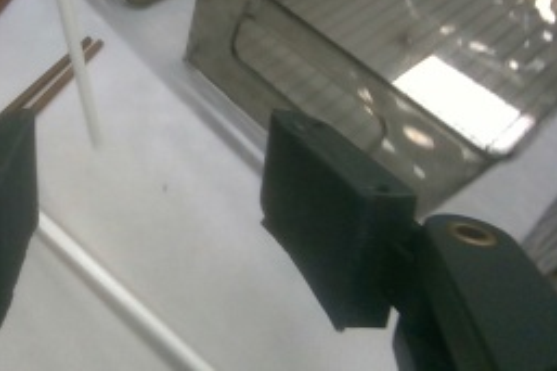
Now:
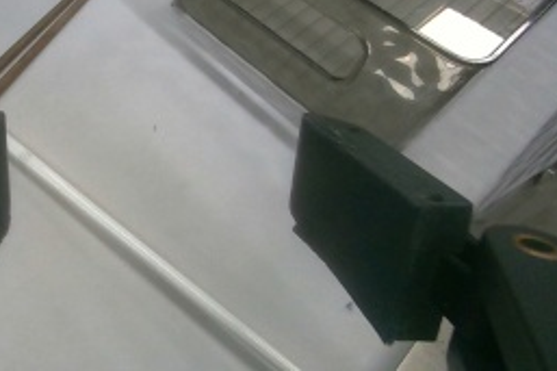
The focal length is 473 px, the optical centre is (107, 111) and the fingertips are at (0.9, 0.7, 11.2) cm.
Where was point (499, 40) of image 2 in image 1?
[506, 117]
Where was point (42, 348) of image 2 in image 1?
out of view
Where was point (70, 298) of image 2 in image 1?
out of view
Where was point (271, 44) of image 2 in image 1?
[282, 107]
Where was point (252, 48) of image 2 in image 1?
[263, 110]
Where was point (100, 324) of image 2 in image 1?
out of view
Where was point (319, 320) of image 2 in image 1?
out of view
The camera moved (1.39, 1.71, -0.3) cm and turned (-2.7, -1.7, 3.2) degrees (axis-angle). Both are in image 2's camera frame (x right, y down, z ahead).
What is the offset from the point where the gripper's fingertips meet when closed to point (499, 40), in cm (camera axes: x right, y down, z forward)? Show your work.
Match in image 1: (506, 117)
Lens distortion: small
With the camera's turn undone = (506, 117) rotated by (2.7, 1.7, -3.2) degrees = (530, 71)
Shift in x = 530 − 499 = 31 px
Pixels from centre = 530 − 107 = 423 px
Depth = (focal length × move right − pixels from centre × move ahead) / shift = (473 × 1.39 − 423 × (-0.3)) / 31 = (657.47 − (-126.9)) / 31 = 784.37 / 31 = 25.3 cm
Right of the camera ≈ 21.2 cm
Down from the camera ≈ -3.8 cm
From the fingertips = (right, down, depth) − fingertips = (21.2, -3.8, 25.3) − (0.9, 0.7, 11.2) = (20.3, -4.5, 14.1) cm
Between the fingers? no
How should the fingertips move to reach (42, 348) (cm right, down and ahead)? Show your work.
Match in image 1: out of view, so can't triangulate
Estimated depth ≈ 18.6 cm
Right of the camera = (x − centre x) × depth / focal length = (42 − 107) × 18.6 / 473 = -2.6 cm
Down from the camera = (y − centre y) × depth / focal length = (348 − 111) × 18.6 / 473 = 9.3 cm
From the fingertips = (right, down, depth) − fingertips = (-2.6, 9.3, 18.6) − (0.9, 0.7, 11.2) = (-3.5, 8.6, 7.4) cm
Between the fingers? no
